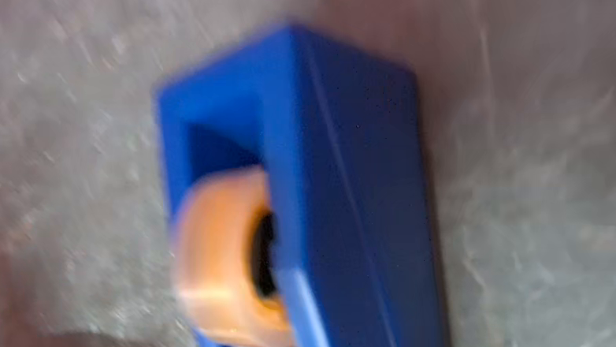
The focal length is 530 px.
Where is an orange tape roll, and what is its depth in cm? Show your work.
Location: (224, 229)
Edge pixels: (174, 274), (268, 258)
Apparent span = sqrt((268 - 174)**2 + (274 - 258)**2) = 95 px
True span ~ 2.6 cm
Distance from the camera = focal length * true span / apparent span = 530 * 2.6 / 95 = 14.5 cm
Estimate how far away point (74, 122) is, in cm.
34.0
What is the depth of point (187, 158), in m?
0.162
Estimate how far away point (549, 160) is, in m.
0.154
